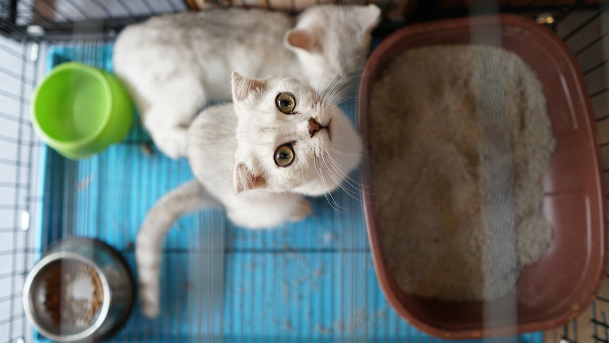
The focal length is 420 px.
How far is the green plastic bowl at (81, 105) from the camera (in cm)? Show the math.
Edges: (30, 110), (133, 110)
Real size ≈ 14.1 cm
Size in pixels = 133 − 30 = 103 px
Depth = focal length × real size ÷ size in pixels = 420 × 14.1 ÷ 103 = 57.5 cm
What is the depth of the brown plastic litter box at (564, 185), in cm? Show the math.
Edges: (481, 16), (481, 337)
Real size ≈ 37.9 cm
Size in pixels = 337 − 16 = 321 px
Depth = focal length × real size ÷ size in pixels = 420 × 37.9 ÷ 321 = 49.6 cm
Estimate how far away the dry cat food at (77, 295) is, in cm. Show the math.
Edges: (60, 261), (60, 330)
Real size ≈ 9.0 cm
Size in pixels = 330 − 261 = 69 px
Depth = focal length × real size ÷ size in pixels = 420 × 9.0 ÷ 69 = 54.8 cm
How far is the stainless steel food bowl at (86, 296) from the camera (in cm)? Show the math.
Edges: (23, 290), (135, 290)
Real size ≈ 14.6 cm
Size in pixels = 135 − 23 = 112 px
Depth = focal length × real size ÷ size in pixels = 420 × 14.6 ÷ 112 = 54.8 cm
